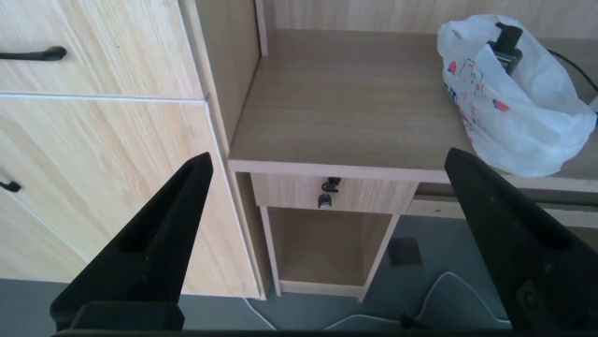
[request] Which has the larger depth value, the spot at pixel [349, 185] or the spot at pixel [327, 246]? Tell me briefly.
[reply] The spot at pixel [327, 246] is further away.
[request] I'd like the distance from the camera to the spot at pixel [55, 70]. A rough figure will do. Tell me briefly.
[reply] The spot at pixel [55, 70] sits about 37 cm away.
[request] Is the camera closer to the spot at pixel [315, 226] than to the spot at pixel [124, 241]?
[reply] No
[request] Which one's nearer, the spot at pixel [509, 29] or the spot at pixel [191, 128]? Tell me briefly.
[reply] the spot at pixel [191, 128]
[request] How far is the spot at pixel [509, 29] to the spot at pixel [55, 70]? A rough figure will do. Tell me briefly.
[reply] 67 cm
